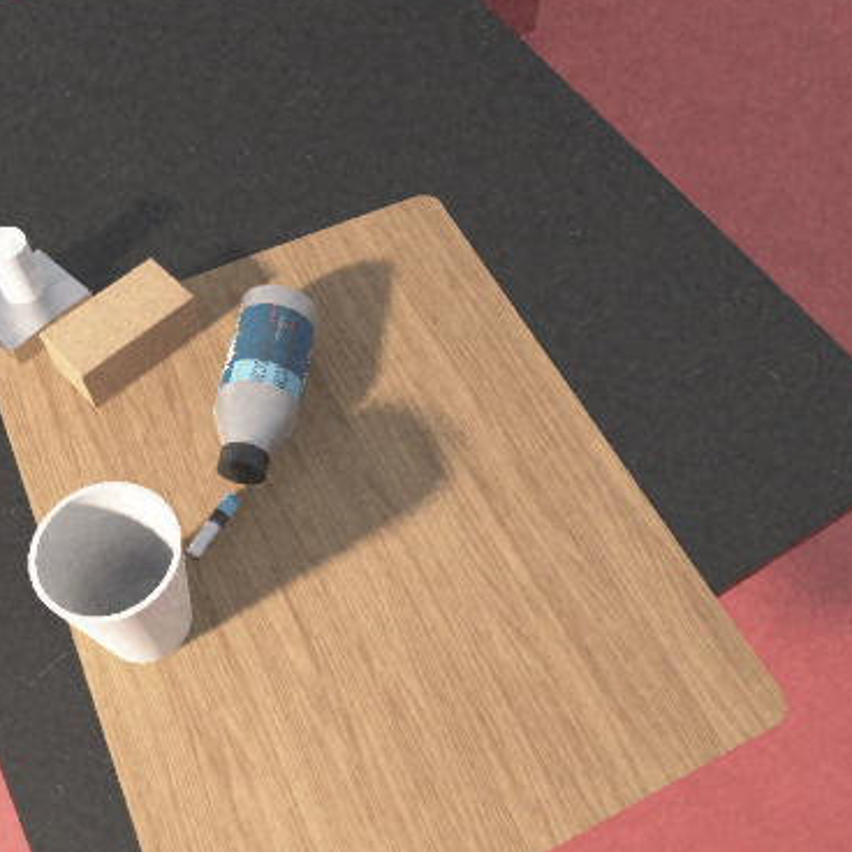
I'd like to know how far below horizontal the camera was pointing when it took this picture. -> Approx. 60 degrees.
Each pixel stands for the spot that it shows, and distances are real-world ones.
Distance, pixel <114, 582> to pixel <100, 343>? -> Approx. 15 cm.
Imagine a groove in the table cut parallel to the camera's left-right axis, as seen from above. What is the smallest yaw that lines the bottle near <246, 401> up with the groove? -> Approx. 84 degrees.
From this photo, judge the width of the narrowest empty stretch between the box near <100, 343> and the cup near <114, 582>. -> Approx. 12 cm.
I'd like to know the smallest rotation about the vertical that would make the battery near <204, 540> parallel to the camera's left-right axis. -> Approx. 63 degrees.
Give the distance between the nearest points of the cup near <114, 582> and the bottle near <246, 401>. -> Approx. 6 cm.
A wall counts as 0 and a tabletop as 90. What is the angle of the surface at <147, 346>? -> Approx. 1 degree.
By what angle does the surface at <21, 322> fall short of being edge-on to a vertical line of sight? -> Approx. 89 degrees.
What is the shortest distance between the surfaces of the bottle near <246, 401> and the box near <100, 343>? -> Approx. 3 cm.
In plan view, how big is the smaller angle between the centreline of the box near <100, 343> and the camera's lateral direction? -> Approx. 46 degrees.
